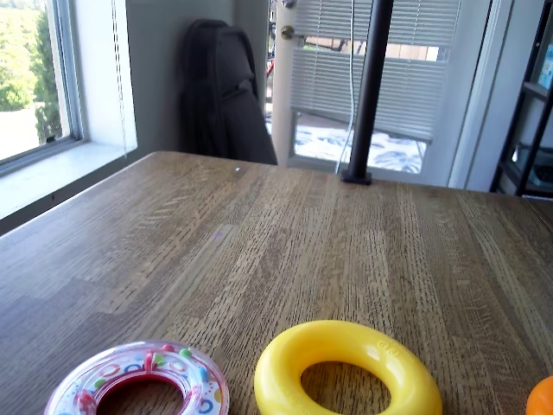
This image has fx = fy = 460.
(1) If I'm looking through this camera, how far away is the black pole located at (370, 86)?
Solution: 59 cm.
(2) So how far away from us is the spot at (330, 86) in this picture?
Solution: 161 cm.
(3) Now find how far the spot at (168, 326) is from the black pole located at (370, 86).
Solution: 42 cm.
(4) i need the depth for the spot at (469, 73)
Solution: 147 cm.
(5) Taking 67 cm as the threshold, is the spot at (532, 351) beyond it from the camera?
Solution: Nope.
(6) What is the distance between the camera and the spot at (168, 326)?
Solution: 30 cm.
